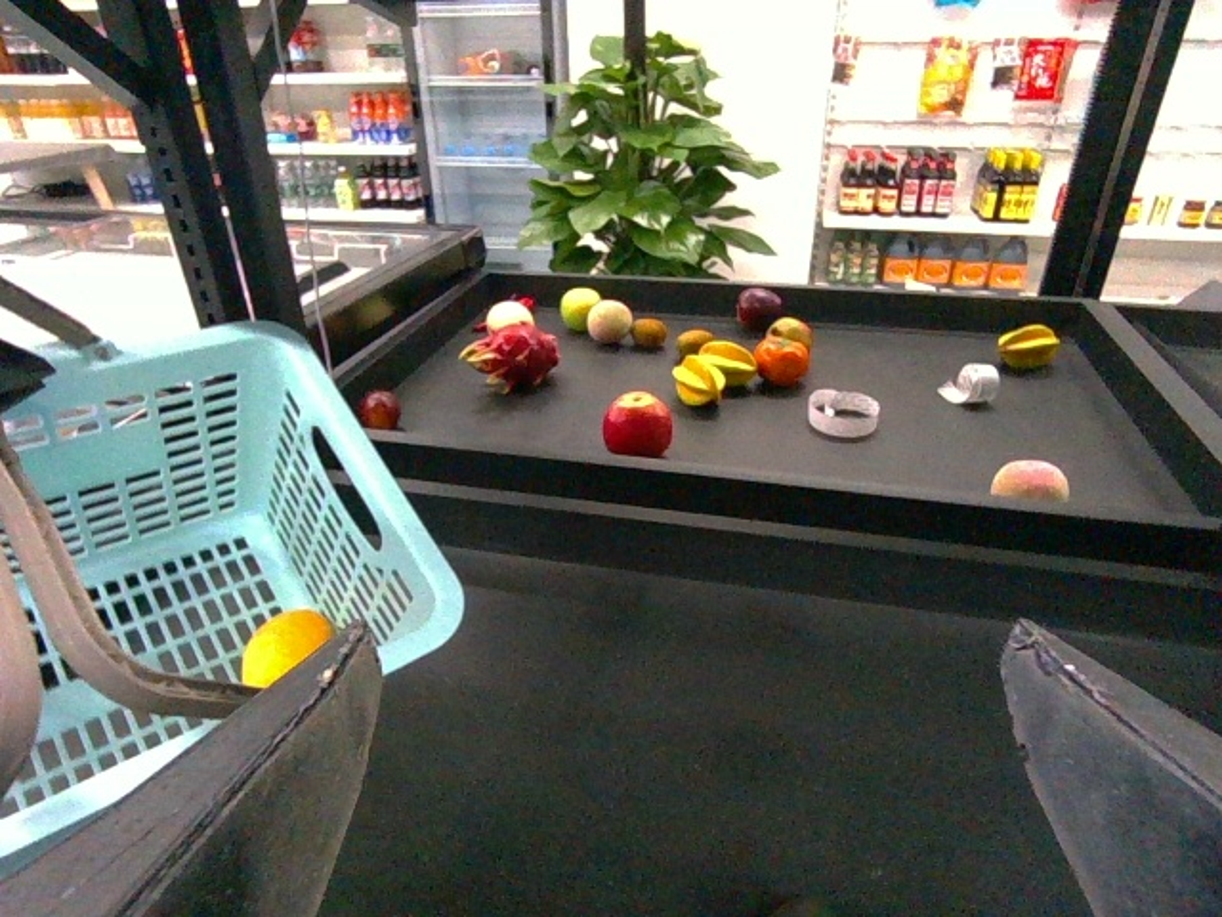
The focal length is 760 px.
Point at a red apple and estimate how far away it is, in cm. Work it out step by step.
Pixel: (638, 428)
Edges: (604, 425), (671, 425)
Apparent size = 671 - 604 = 67 px
Actual size ≈ 8.9 cm
Depth = focal length × actual size / apparent size = 760 × 8.9 / 67 = 101.0 cm
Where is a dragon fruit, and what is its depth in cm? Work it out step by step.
Pixel: (516, 354)
Edges: (493, 335), (542, 377)
Apparent size = √((542 - 493)² + (377 - 335)²) = 65 px
Actual size ≈ 10.4 cm
Depth = focal length × actual size / apparent size = 760 × 10.4 / 65 = 121.6 cm
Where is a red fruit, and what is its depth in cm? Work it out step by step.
Pixel: (757, 306)
Edges: (736, 309), (783, 309)
Apparent size = 783 - 736 = 47 px
Actual size ≈ 9.0 cm
Depth = focal length × actual size / apparent size = 760 × 9.0 / 47 = 145.5 cm
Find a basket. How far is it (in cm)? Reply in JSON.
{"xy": [172, 457], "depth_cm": 54.9}
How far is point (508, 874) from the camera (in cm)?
53.2
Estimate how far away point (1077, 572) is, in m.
0.682
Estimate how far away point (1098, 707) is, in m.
0.080
